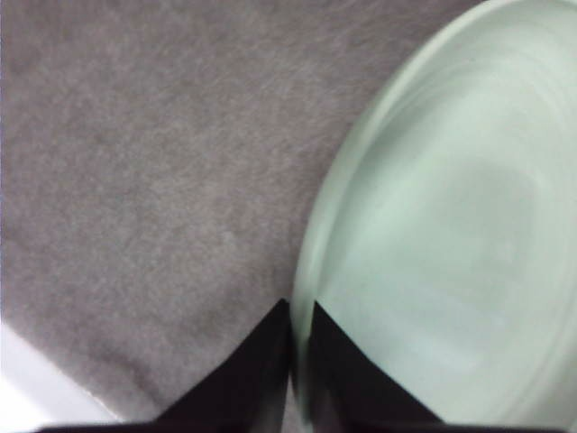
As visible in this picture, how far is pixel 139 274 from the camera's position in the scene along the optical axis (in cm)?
17.9

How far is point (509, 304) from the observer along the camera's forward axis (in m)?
0.18

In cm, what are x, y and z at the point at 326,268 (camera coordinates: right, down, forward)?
(1.0, 1.8, 13.8)

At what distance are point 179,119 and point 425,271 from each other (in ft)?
0.40

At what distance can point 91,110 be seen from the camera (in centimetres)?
17.5

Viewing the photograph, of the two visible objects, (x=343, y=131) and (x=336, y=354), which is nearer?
(x=336, y=354)

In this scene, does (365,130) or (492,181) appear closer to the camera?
(365,130)

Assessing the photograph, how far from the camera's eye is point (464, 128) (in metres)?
0.15

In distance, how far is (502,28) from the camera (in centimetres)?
13.4

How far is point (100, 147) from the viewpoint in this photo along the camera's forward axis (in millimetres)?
176

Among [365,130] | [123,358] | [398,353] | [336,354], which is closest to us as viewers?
[336,354]

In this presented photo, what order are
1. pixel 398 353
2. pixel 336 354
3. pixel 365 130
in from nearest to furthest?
pixel 336 354, pixel 365 130, pixel 398 353

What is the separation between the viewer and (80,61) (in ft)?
0.57

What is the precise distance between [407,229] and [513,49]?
2.82 inches

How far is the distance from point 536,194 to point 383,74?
85 millimetres

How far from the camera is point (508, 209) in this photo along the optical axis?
0.560ft

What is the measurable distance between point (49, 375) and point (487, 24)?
0.22 metres

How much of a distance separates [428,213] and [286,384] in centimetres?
8.5

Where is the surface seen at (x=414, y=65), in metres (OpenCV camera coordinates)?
(0.037, -0.048, 0.130)

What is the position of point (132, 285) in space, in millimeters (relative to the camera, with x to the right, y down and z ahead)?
(-71, 31, 179)

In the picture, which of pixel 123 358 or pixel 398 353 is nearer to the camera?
pixel 398 353

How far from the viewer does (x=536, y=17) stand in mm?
136
